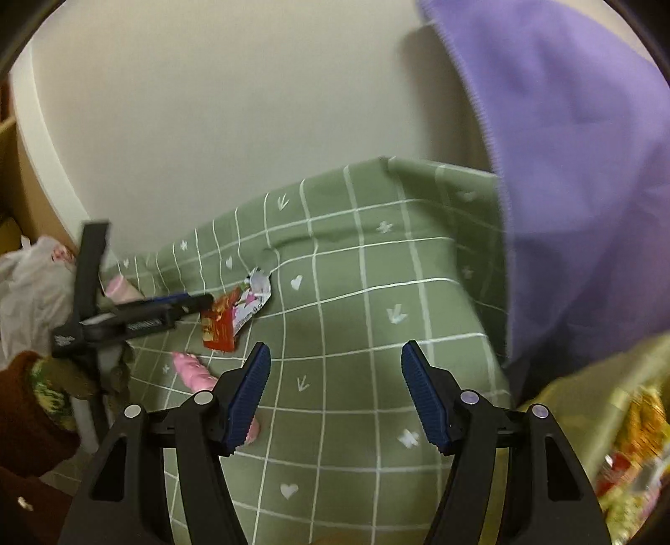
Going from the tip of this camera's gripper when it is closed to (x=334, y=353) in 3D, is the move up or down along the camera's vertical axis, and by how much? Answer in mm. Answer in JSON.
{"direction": "down", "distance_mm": 24}

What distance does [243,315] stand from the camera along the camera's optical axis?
235mm

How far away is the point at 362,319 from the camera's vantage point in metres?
0.211

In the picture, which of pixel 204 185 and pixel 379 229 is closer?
pixel 379 229

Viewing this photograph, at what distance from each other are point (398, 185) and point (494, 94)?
4.99 inches

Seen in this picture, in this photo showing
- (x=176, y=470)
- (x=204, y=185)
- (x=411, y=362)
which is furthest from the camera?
(x=204, y=185)

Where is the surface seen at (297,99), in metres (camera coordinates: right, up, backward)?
(-0.037, 0.180, -0.208)

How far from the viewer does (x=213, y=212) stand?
30.7 cm

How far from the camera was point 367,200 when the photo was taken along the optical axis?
0.241 m

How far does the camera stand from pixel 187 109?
0.209m

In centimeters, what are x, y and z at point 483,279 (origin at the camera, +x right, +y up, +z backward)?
(14.9, 0.2, -23.1)

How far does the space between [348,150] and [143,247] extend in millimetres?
378

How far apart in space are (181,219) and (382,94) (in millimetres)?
306

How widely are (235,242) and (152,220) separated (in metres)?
0.176

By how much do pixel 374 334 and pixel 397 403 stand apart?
5.7 centimetres

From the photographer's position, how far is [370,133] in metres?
0.230

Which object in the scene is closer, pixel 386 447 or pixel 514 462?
pixel 514 462

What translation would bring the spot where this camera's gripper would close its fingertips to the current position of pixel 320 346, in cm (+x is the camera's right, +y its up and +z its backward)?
(-1.5, -2.1, -9.5)

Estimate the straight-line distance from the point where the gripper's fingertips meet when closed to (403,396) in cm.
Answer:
8.4

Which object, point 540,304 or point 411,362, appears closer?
point 411,362

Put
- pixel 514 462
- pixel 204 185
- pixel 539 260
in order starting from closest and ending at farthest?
pixel 514 462
pixel 539 260
pixel 204 185

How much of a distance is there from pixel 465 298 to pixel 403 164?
5.05 inches

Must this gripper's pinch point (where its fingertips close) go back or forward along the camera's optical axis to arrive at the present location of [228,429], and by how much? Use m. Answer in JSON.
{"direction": "back", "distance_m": 0.066}

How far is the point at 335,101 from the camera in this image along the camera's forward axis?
20.9 centimetres

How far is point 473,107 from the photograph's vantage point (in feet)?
0.480

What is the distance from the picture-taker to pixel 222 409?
0.070m

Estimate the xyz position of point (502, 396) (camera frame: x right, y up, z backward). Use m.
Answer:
(0.127, -0.087, -0.152)
